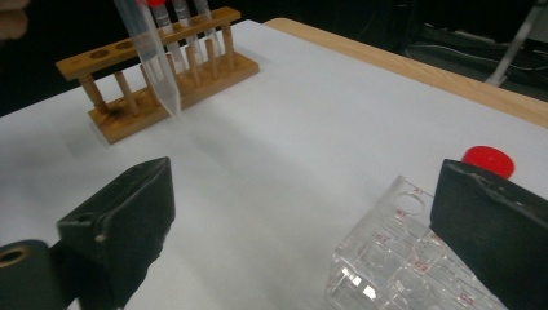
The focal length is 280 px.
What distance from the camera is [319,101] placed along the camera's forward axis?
386 millimetres

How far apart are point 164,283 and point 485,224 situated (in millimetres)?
224

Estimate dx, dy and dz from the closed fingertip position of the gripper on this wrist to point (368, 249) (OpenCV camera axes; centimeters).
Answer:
(4.7, 4.9, 5.1)

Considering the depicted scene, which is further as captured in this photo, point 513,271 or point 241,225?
point 241,225

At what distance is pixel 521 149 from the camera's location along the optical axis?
30.7 cm

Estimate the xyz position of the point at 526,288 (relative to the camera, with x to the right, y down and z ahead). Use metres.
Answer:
(0.055, 0.029, 0.061)

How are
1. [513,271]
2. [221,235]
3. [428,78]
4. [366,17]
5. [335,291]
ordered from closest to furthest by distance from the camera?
[513,271] < [335,291] < [221,235] < [428,78] < [366,17]

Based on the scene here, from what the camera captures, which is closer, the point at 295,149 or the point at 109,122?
the point at 295,149

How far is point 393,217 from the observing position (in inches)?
7.00

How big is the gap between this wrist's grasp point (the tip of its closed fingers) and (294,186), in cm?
17.6

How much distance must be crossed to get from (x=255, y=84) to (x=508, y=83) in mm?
1655

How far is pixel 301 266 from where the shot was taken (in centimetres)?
22.9

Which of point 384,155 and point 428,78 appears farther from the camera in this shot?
point 428,78

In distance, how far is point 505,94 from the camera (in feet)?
1.35

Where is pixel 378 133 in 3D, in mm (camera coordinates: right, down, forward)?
(125, -25, 336)

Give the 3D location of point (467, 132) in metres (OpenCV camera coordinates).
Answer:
(0.229, -0.026, 0.329)

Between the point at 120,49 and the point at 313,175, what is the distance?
272 millimetres

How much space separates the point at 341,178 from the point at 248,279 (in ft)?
0.44

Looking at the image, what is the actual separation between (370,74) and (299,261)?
1.032 feet

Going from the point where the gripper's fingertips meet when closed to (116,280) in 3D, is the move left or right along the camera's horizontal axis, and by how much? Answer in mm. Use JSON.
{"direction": "left", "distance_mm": 41}

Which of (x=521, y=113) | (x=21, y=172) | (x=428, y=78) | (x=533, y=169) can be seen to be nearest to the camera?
(x=533, y=169)

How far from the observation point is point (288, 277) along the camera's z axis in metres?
0.22

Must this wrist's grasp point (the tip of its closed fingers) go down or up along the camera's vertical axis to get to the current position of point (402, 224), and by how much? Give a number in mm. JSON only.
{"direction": "down", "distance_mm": 37}

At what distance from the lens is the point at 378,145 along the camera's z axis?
1.058 feet

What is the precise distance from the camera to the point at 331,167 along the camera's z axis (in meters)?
0.30

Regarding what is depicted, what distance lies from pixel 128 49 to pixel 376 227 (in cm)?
32.9

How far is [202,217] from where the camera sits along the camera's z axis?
0.26 meters
